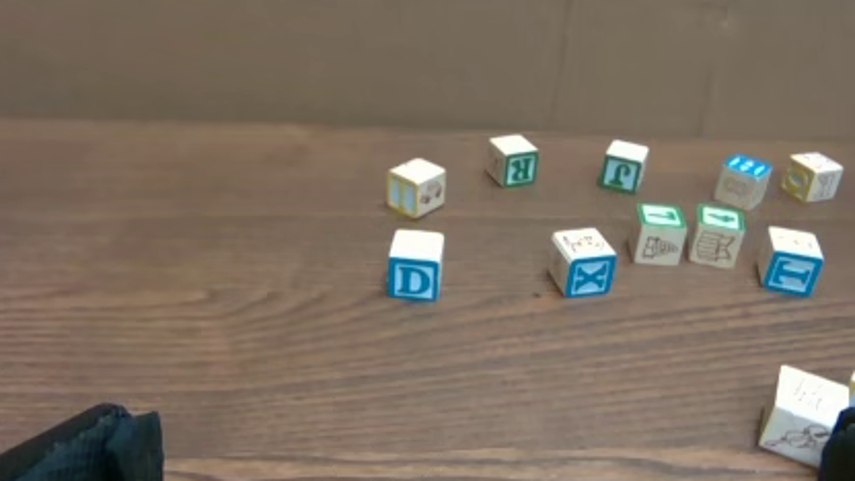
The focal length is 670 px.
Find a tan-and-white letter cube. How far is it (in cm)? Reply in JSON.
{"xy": [808, 403], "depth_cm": 29.9}
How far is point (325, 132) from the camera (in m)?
0.601
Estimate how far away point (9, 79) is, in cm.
59.6
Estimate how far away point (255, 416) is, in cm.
31.2
